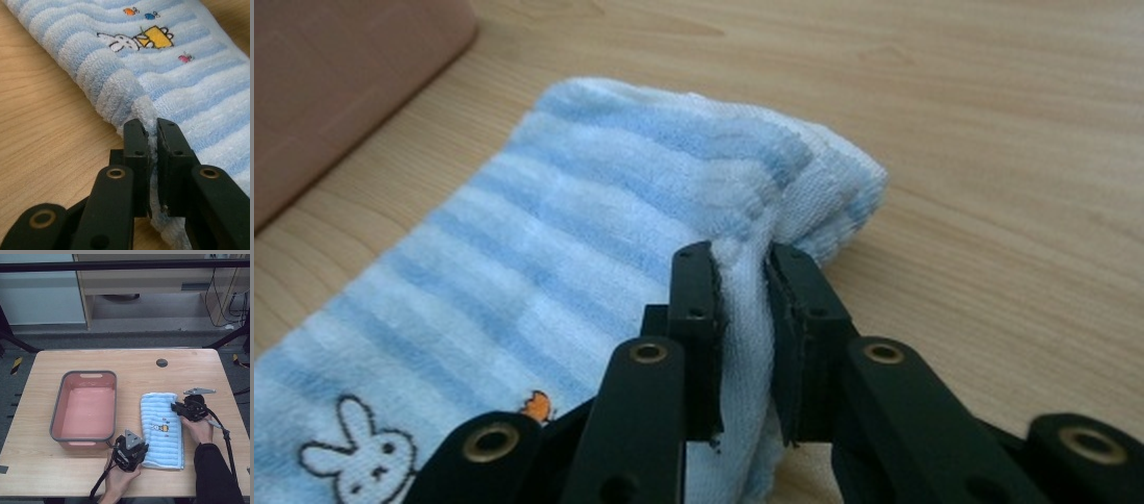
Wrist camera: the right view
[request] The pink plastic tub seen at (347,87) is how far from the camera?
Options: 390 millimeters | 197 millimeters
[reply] 197 millimeters
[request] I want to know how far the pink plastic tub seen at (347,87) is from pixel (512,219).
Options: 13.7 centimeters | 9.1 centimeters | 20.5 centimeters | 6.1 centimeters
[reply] 13.7 centimeters
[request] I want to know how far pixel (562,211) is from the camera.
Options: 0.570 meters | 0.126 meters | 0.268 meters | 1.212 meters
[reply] 0.126 meters
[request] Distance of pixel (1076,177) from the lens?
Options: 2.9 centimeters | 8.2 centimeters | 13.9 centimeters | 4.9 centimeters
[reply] 13.9 centimeters
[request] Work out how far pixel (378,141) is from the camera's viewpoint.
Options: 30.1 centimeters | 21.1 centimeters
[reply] 21.1 centimeters
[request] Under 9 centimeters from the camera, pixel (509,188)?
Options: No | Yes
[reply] No
